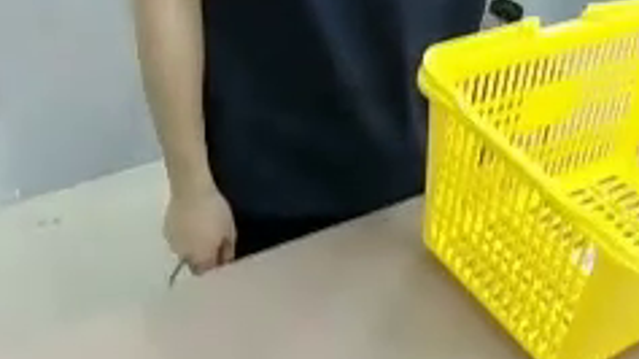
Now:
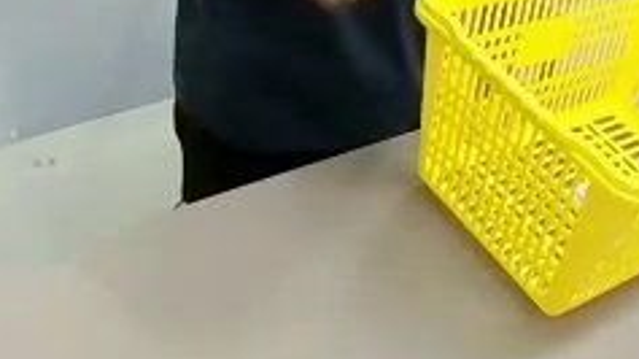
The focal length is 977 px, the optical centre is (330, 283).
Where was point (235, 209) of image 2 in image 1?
[247, 276]
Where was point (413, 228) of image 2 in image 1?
[420, 294]
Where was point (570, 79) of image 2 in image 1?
[573, 141]
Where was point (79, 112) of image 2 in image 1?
[81, 172]
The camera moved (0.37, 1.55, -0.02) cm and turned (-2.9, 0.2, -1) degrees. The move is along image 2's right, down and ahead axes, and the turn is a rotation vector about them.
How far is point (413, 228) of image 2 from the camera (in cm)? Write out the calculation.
In image 1: (420, 294)
Lens distortion: small
Corrected for the turn = (420, 294) rotated by (2.9, -0.2, 1) degrees = (417, 246)
Shift in y = 246 - 228 = 18 px
Pixels from centre = 246 - 283 = -37 px
Depth = (focal length · move down - pixels from centre · move ahead) / shift = (977 · 1.55 - (-37) · (-0.02)) / 18 = (1514.35 - 0.74) / 18 = 1513.61 / 18 = 84.1 cm
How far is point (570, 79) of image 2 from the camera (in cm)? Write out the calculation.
In image 1: (573, 141)
Lens distortion: too large to triangulate
Depth by eye ≈ 92.4 cm
